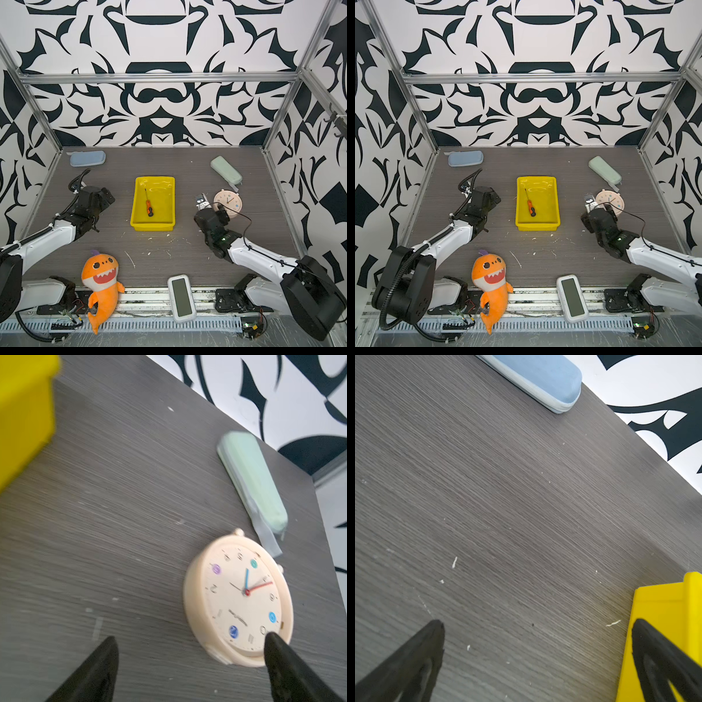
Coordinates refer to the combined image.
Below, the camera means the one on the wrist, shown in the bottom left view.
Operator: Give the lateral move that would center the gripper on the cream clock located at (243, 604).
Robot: right: 4.7 cm
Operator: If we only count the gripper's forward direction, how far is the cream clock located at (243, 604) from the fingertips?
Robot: 8.1 cm
